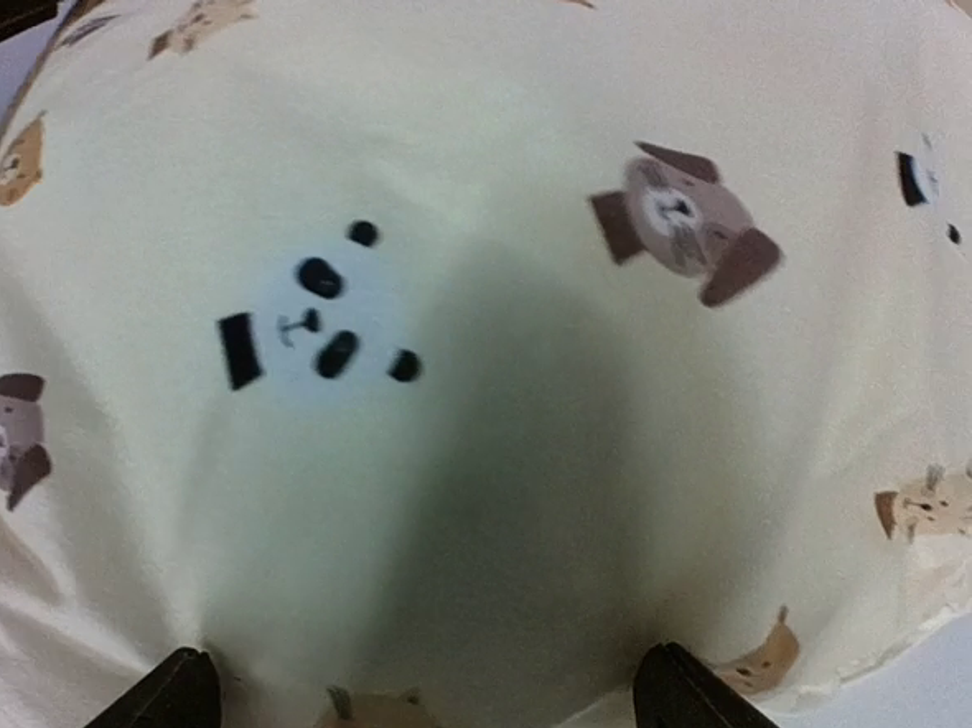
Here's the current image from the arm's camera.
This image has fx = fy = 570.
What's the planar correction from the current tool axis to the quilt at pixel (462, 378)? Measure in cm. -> 0.6 centimeters to the right, 4.4 centimeters up
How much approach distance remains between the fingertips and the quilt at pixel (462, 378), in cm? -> around 3.5 centimeters
